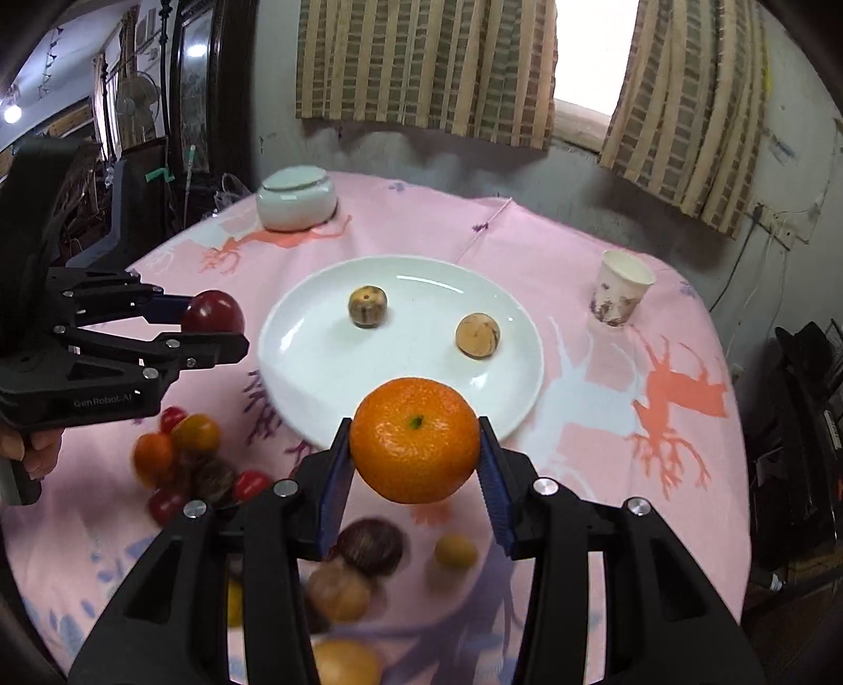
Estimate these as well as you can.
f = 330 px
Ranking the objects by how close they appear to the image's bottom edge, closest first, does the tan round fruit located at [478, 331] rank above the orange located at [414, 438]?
No.
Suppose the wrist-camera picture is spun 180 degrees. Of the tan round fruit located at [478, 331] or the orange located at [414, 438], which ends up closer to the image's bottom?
The tan round fruit.
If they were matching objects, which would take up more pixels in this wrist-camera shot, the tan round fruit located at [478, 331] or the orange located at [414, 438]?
The orange.
